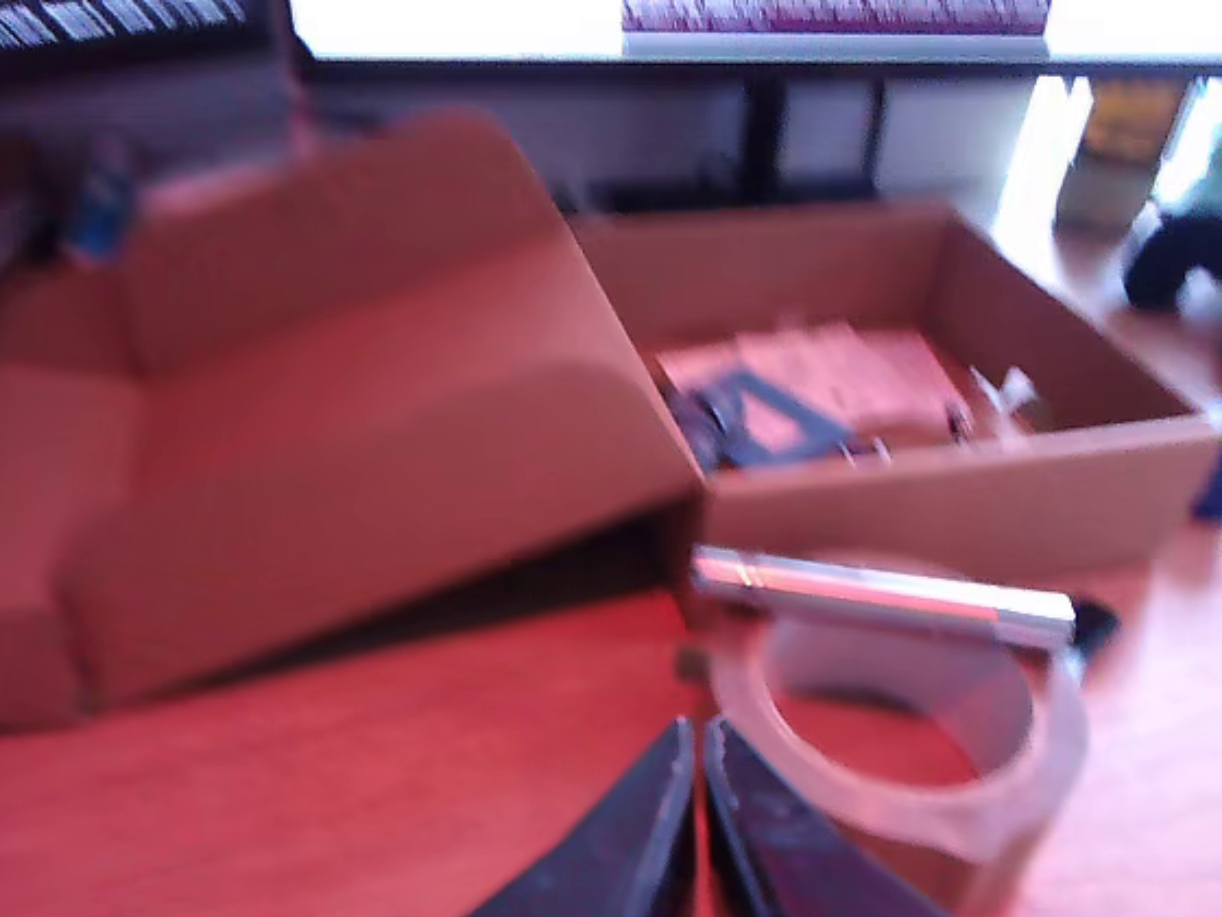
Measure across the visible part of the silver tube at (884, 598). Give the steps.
True size ≈ 10.9 cm
Edges: (692, 573), (1075, 624)
Size in the image = √((1075 - 692)² + (624 - 573)²) = 386 px
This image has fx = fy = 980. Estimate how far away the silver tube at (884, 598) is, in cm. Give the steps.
Depth = focal length · true size / size in the image = 980 · 10.9 / 386 = 27.7 cm
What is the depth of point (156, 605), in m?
0.28
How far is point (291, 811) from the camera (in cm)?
28.4
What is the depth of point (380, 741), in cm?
30.6
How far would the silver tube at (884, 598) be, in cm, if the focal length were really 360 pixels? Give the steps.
Depth = focal length · true size / size in the image = 360 · 10.9 / 386 = 10.2 cm
